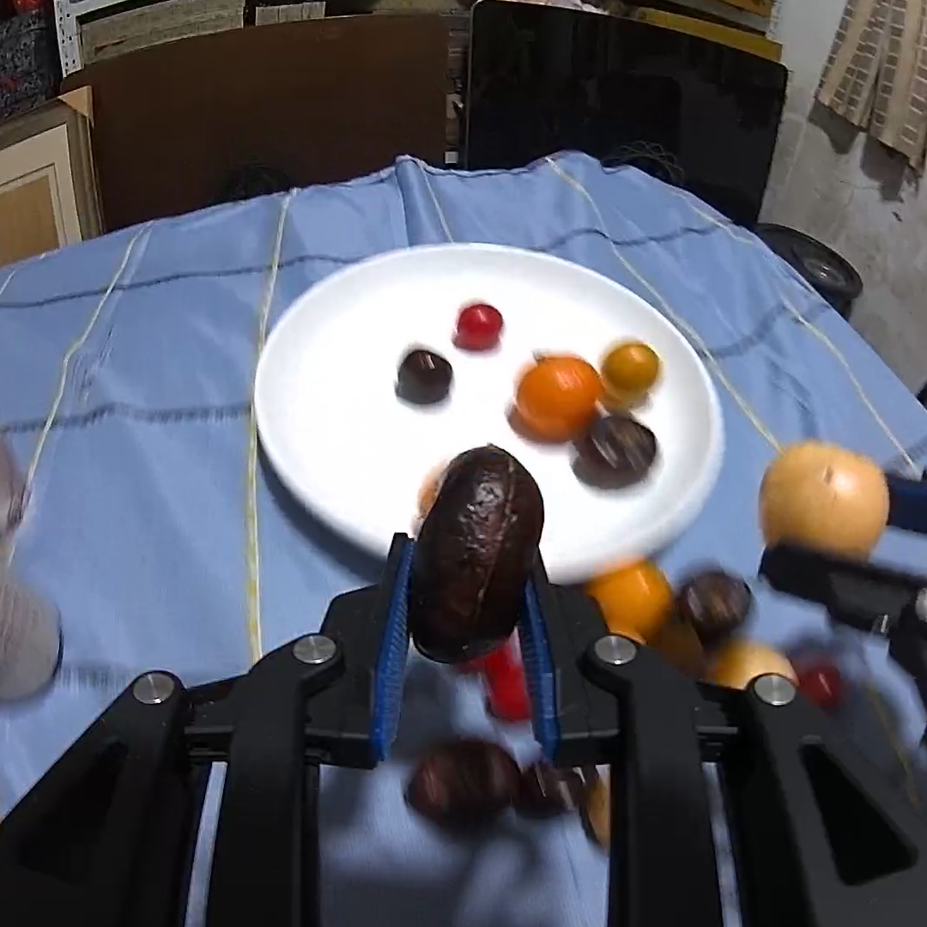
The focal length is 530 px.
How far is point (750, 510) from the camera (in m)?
0.269
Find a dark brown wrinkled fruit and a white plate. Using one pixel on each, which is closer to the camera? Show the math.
Dark brown wrinkled fruit: at (481, 530), depth: about 9.7 cm
White plate: at (357, 453), depth: about 27.1 cm
Compare the depths: 9.7 < 27.1
Closer to the camera: dark brown wrinkled fruit
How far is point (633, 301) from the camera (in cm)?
34.3
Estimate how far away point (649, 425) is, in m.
0.299
